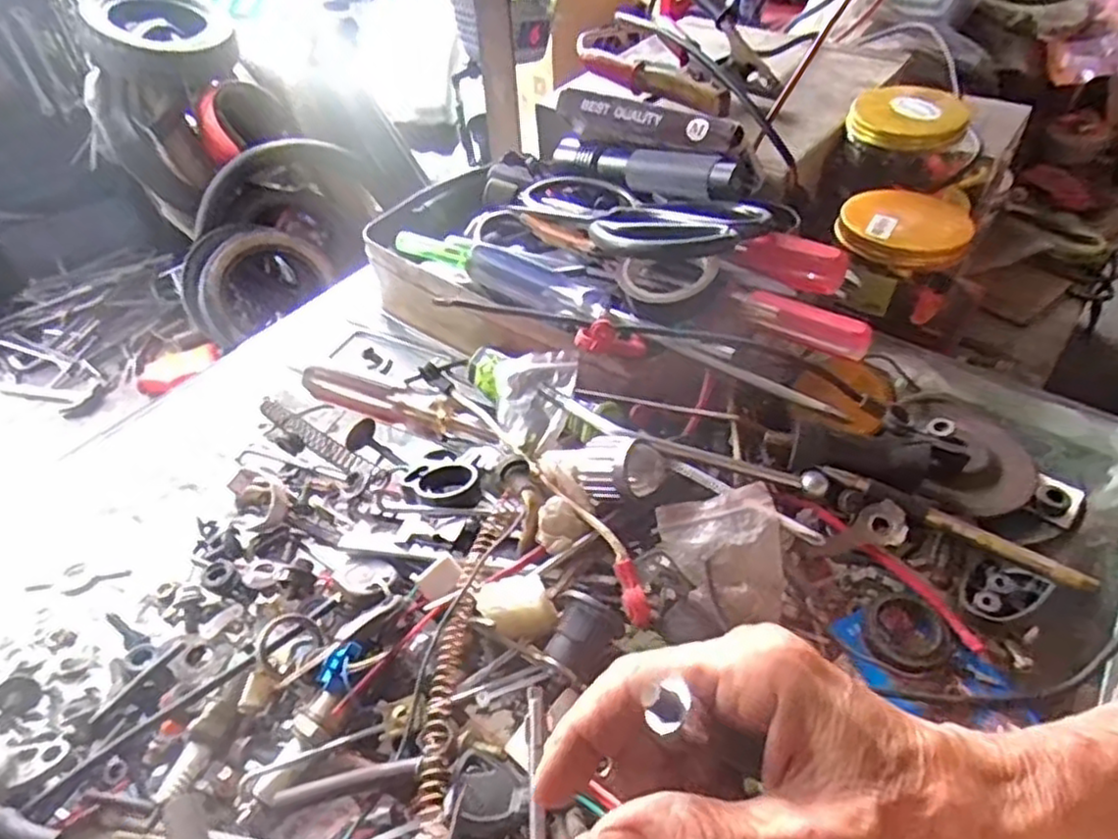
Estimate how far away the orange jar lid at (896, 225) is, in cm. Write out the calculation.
Endpoints: (835, 219), (971, 243)
True span: about 9.0 cm
Span in pixels = sqrt((971 - 835)^2 + (243 - 219)^2) = 138 px
Focal length: about 710 px
Distance = focal length * true span / span in pixels = 710 * 9.0 / 138 = 46.3 cm
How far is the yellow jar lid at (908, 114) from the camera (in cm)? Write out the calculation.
Endpoints: (844, 119), (971, 118)
True span: about 9.3 cm
Span in pixels = sqrt((971 - 844)^2 + (119 - 118)^2) = 127 px
Distance = focal length * true span / span in pixels = 710 * 9.3 / 127 = 52.0 cm
